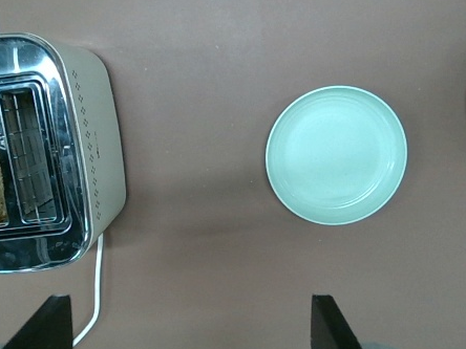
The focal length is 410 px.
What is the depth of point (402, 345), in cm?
63.5
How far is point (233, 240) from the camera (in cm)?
61.4
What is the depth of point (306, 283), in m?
0.622
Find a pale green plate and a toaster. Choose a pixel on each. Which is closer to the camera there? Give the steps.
Pale green plate: at (337, 140), depth ≈ 58.4 cm
Toaster: at (41, 92), depth ≈ 40.3 cm
Depths: 40.3 < 58.4
Closer to the camera: toaster
